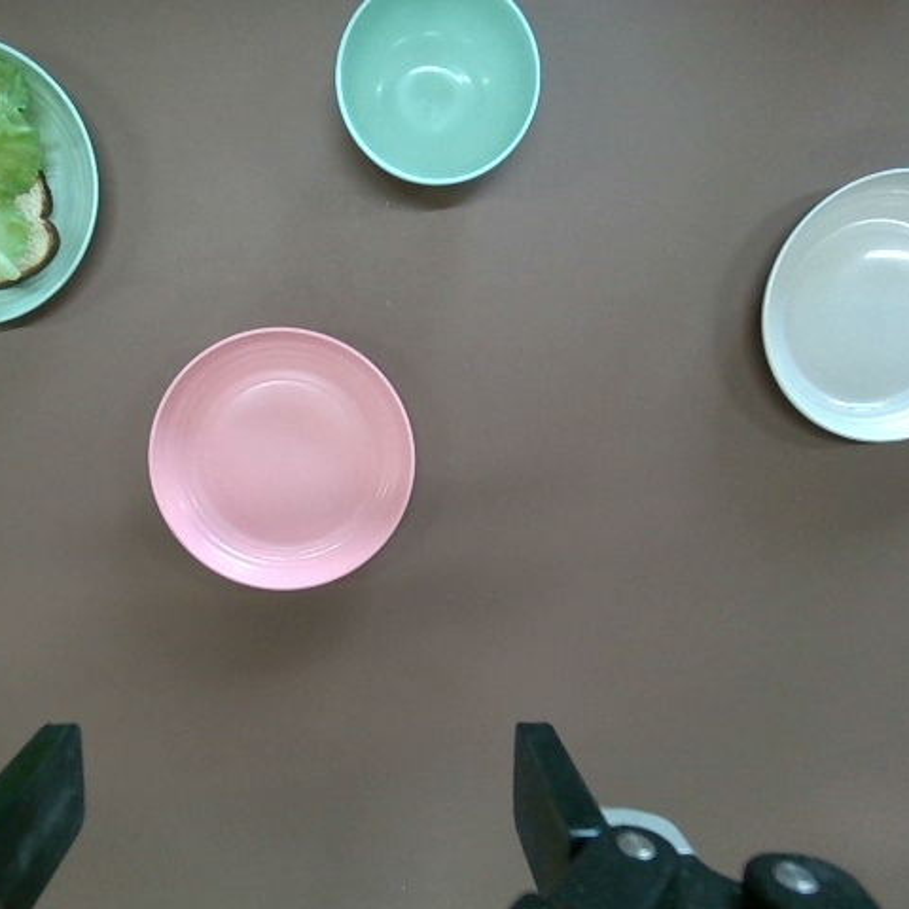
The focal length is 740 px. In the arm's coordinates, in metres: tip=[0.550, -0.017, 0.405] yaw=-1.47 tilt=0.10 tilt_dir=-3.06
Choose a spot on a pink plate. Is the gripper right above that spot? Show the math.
Pink plate: at (279, 459)
Where the gripper would land: (334, 445)
Offset right in the picture ≈ -0.043 m
Offset up in the picture ≈ -0.010 m
Picture right, in the arm's axes = (cos(yaw), sin(yaw)) = (cos(-1.47), sin(-1.47)) = (0.101, -0.995)
Picture up, in the arm's axes = (-sin(yaw), cos(yaw)) = (0.995, 0.101)
Move = offset right × picture right + offset up × picture up = -0.043 × (0.101, -0.995) + (-0.010) × (0.995, 0.101) = (-0.014, 0.042) m
New position = tip + move = (0.550, -0.017) + (-0.014, 0.042) = (0.536, 0.025) m
Distance to move = √((-0.014)² + 0.042²) = 0.044 m
Lined up (within 0.02 m)? 0.044 ≥ 0.02, so no
